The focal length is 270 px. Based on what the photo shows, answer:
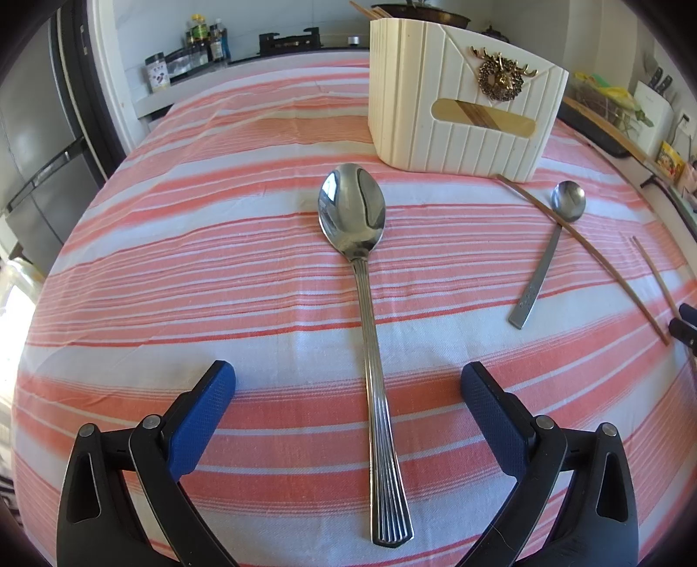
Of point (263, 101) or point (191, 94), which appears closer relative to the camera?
point (263, 101)

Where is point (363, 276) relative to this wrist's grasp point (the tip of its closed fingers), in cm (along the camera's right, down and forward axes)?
(0.9, -4.1, 0.8)

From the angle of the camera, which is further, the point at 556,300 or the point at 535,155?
the point at 535,155

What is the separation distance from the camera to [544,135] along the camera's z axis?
15.6 centimetres

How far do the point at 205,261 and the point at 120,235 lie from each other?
11.7cm

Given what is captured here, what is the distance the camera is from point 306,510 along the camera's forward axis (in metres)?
0.077

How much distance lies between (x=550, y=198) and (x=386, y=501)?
0.270m

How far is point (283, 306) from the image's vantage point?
13.1 cm

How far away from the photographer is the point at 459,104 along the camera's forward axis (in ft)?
0.489

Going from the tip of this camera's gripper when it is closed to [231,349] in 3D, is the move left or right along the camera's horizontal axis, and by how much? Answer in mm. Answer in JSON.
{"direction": "left", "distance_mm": 54}

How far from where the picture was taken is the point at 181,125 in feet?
1.073

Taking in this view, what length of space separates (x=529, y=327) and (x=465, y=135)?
0.148 metres

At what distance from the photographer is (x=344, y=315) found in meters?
0.128

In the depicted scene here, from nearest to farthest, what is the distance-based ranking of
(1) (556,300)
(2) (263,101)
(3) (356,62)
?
(1) (556,300), (2) (263,101), (3) (356,62)

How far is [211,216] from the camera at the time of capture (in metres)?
0.172

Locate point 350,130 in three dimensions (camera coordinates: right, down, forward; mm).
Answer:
(5, -170, 254)

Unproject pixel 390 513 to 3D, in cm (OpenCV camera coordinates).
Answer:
(1.7, 8.4, 7.4)

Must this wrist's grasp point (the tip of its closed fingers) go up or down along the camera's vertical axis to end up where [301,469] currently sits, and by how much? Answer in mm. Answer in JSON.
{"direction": "down", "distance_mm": 36}

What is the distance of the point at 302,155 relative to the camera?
0.710 ft

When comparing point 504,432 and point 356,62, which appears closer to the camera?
point 504,432

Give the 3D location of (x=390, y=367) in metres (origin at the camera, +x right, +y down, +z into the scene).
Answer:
(0.020, 0.034, 0.113)

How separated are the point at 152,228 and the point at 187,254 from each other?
0.198 ft

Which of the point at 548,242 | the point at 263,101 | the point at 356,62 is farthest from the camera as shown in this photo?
the point at 356,62

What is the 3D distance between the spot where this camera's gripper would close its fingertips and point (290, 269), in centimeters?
5.5

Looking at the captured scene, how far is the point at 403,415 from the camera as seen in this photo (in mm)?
101

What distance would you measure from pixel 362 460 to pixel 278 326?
72 millimetres

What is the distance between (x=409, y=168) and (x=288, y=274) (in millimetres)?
135
